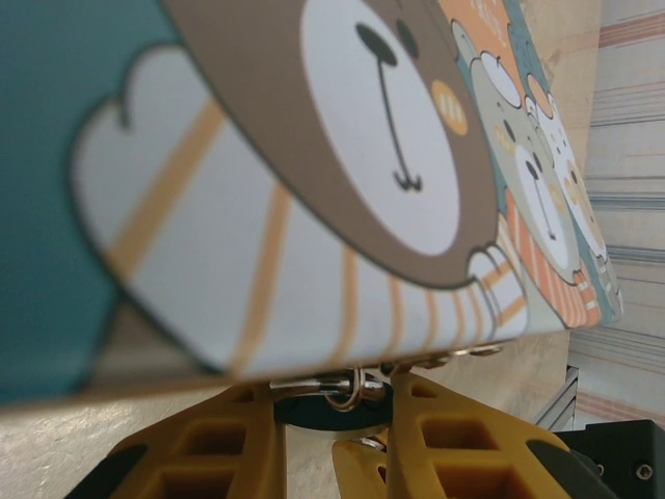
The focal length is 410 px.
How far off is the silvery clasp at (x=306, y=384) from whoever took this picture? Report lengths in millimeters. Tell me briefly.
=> The silvery clasp at (x=306, y=384) sits 80 millimeters from the camera.
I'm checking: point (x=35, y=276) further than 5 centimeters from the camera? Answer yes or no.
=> No.
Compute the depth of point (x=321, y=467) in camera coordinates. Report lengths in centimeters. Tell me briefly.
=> The depth of point (x=321, y=467) is 20.1 centimeters.
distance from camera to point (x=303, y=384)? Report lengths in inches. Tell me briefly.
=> The distance between the lens and point (x=303, y=384) is 3.1 inches.
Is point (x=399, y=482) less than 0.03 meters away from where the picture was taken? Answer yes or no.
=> No.
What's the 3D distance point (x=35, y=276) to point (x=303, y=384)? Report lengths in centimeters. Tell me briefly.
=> As the crow flies, point (x=35, y=276) to point (x=303, y=384) is 6.0 centimeters.
